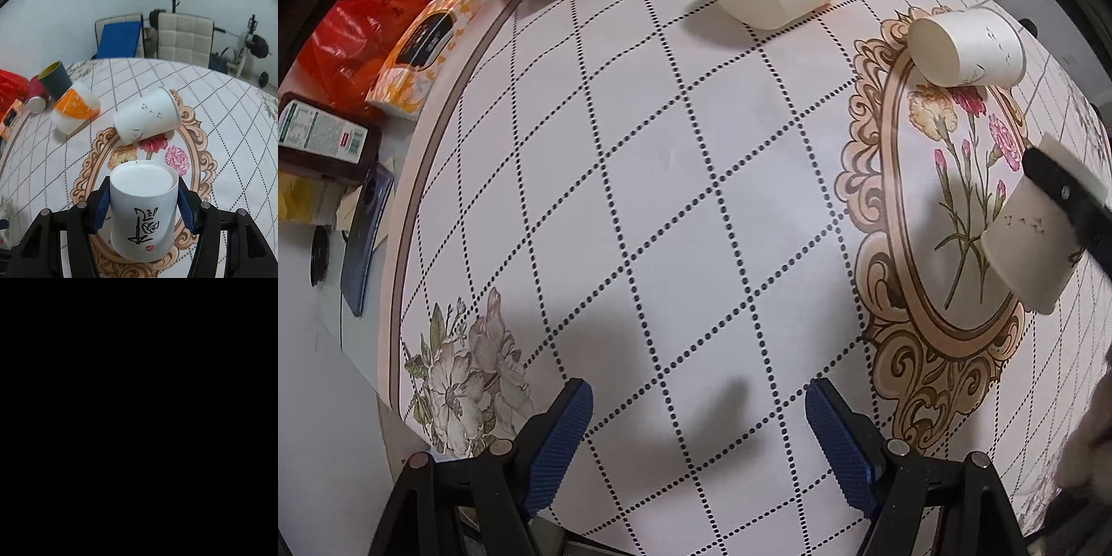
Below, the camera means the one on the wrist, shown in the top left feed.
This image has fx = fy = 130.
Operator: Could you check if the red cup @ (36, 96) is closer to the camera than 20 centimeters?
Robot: Nope
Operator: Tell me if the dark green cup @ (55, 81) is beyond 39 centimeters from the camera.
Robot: Nope
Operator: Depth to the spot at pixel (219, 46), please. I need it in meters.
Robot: ~1.237 meters
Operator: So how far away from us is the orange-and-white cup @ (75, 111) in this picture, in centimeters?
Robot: ~20.2 centimeters
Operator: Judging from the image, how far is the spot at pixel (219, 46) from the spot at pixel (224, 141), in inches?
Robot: ~77.2 inches
